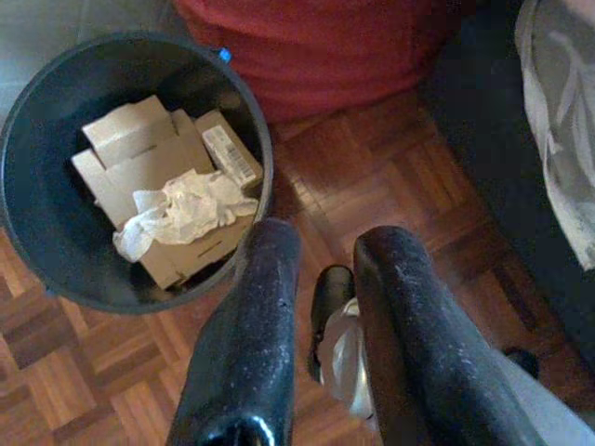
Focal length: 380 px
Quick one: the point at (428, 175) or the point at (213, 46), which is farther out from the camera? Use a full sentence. Out of the point at (213, 46) and the point at (428, 175), the one further from the camera is the point at (428, 175).
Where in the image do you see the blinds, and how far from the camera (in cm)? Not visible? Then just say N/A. N/A
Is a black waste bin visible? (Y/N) Y.
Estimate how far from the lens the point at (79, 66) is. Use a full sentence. The estimated depth of the point at (79, 66) from the camera is 41.9 centimeters.
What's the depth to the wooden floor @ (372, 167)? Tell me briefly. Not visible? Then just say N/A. The camera depth at the wooden floor @ (372, 167) is 64.5 centimeters.
